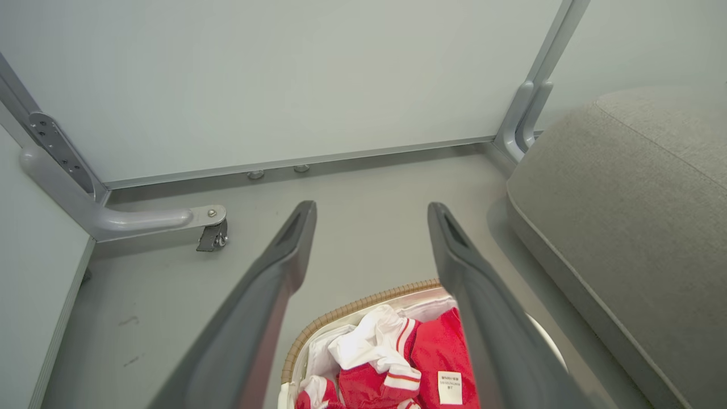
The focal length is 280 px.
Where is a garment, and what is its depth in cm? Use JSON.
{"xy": [379, 379], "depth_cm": 28.8}
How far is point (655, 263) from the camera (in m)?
0.332
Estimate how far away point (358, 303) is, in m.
0.342
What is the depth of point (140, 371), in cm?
38.8
